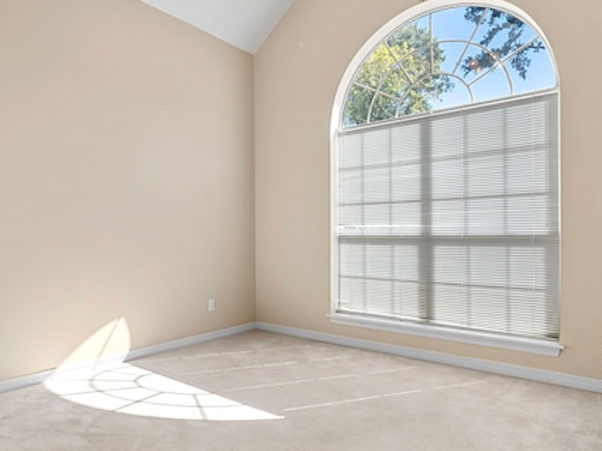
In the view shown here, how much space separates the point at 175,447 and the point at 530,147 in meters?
2.96

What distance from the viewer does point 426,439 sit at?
2.37m

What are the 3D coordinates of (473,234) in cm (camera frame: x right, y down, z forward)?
(126, 7, 370)

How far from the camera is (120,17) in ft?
11.8

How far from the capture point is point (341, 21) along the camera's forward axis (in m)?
4.25

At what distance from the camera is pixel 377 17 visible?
405cm

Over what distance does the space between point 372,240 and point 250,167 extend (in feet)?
4.82

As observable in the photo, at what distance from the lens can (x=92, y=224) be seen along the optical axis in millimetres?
3363

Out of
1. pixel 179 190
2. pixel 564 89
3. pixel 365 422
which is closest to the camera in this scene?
pixel 365 422

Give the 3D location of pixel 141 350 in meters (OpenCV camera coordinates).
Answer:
(-1.29, 1.01, 3.71)

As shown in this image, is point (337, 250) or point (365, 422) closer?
point (365, 422)

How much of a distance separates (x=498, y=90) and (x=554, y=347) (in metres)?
1.82

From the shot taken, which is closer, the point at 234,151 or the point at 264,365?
the point at 264,365

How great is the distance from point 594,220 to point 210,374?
2.68m

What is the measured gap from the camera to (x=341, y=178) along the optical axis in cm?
437

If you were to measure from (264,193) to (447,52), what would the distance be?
2.01 meters

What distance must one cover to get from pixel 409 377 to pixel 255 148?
2.64m

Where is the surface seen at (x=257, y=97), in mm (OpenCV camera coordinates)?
(-453, -1280, 4816)

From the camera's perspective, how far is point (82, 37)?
332 centimetres

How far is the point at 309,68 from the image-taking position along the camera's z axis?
14.6 ft

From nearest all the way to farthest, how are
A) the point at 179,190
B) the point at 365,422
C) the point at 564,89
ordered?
1. the point at 365,422
2. the point at 564,89
3. the point at 179,190

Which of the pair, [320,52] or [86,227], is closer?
[86,227]

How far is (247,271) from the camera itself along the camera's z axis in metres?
4.76
